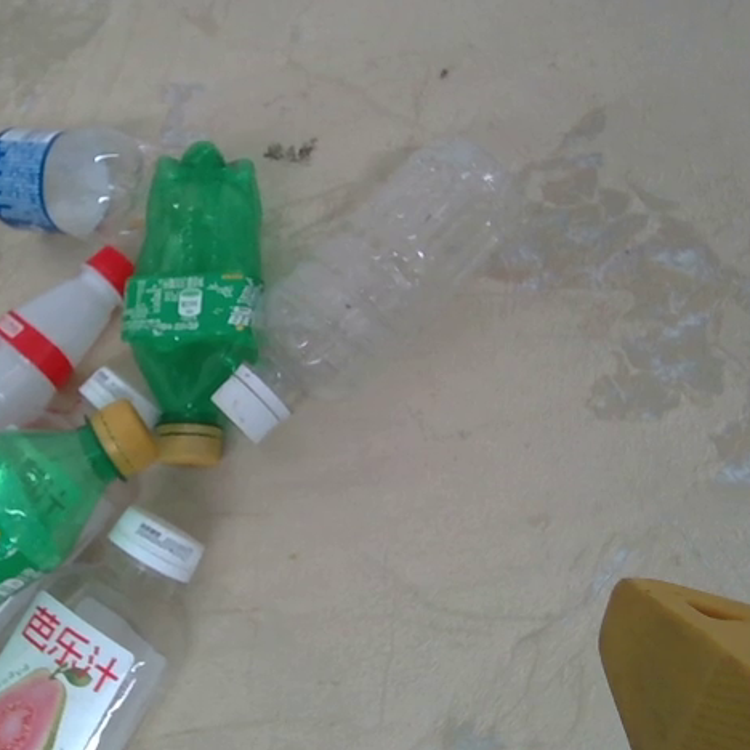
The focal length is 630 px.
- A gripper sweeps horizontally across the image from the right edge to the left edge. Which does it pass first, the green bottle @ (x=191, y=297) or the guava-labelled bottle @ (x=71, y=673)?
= the green bottle
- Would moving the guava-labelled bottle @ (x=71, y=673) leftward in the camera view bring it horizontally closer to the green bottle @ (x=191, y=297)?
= no
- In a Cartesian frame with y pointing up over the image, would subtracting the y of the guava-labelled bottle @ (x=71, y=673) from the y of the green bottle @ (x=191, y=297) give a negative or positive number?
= positive
